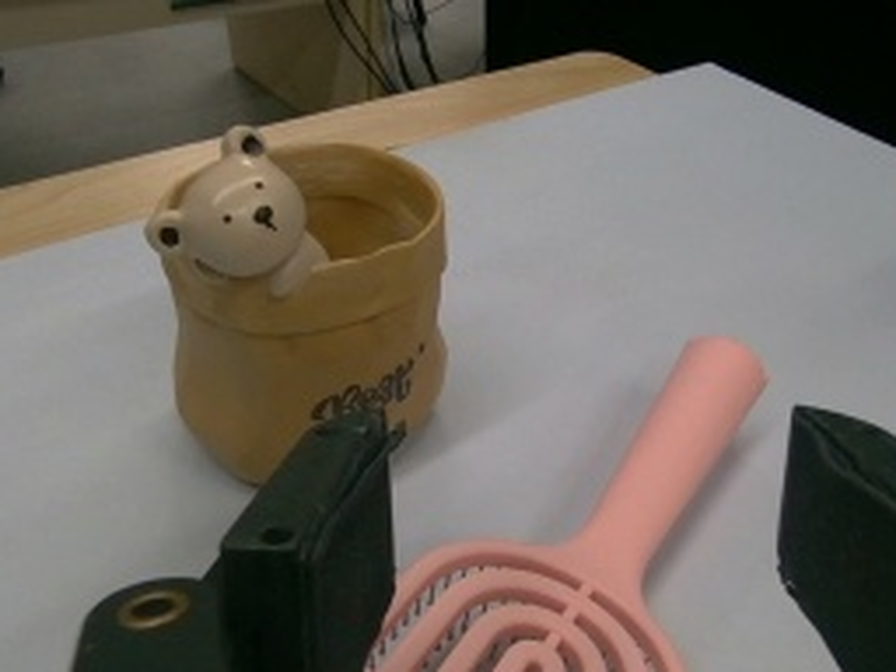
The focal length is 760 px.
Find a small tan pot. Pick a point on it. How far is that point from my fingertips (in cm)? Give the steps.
Where the fingertips would meet: at (581, 463), depth ≈ 11.2 cm
Small tan pot: at (302, 358), depth ≈ 19.9 cm
Forward = object depth - fingertip depth = 19.9 - 11.2 = 8.7 cm
Right of the fingertips ≈ -6.5 cm
Down from the fingertips ≈ -2.2 cm
Distance = √(forward² + right² + down²) = √(8.7² + (-6.5)² + (-2.2)²) = 11.1 cm
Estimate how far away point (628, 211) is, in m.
0.383
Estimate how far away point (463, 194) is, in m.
0.377
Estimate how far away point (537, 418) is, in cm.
26.9
